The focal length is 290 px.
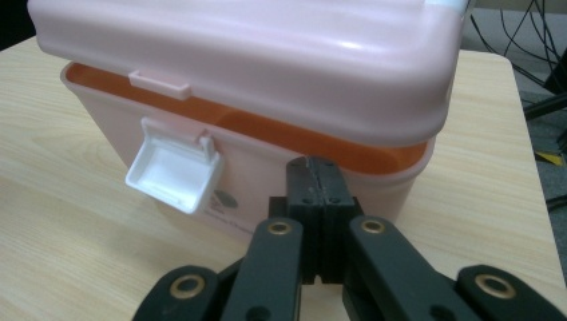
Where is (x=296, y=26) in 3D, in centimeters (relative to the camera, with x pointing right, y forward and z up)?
(0.4, 8.2, 3.8)

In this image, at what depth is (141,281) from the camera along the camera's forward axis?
21.6 centimetres

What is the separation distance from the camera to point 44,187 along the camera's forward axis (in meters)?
0.284

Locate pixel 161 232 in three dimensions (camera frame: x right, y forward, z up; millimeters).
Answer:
(-103, 244, -60)

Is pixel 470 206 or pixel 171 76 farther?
pixel 470 206

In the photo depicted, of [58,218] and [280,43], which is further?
[58,218]

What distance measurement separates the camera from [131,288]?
21.3cm

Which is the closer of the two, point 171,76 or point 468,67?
point 171,76

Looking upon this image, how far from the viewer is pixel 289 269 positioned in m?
0.055

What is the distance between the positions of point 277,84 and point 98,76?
150 millimetres

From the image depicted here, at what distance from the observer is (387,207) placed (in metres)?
0.126

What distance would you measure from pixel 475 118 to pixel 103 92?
34.9cm

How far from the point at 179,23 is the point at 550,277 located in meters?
0.274

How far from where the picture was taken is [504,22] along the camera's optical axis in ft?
5.647

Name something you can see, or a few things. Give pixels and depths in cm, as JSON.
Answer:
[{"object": "box wall", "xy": [268, 166], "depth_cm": 12.4}, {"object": "small white latch", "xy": [174, 174], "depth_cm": 14.8}]

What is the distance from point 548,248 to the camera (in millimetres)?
215

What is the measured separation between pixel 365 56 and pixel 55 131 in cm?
39.9

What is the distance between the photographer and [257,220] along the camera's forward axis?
0.612 feet
